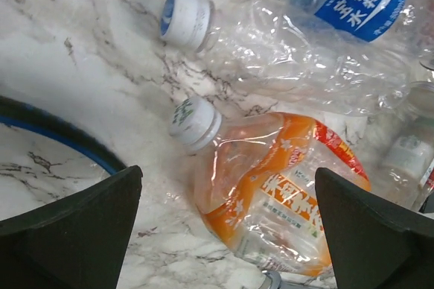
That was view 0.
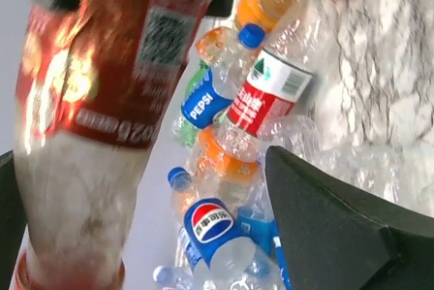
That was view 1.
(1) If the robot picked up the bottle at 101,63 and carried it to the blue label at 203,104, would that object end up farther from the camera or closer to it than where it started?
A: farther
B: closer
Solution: A
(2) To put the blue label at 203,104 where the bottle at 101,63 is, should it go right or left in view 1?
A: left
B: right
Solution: A
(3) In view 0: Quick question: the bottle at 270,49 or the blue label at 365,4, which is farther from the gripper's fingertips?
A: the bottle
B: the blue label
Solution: B
